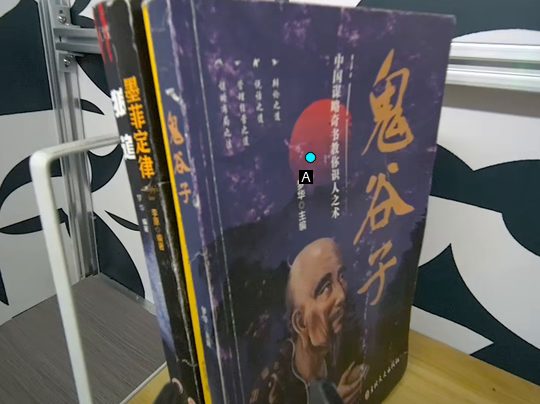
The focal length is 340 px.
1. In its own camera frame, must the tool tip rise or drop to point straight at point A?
Up
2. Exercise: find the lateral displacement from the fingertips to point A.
Right 1.1 inches
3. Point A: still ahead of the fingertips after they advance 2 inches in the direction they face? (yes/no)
Yes
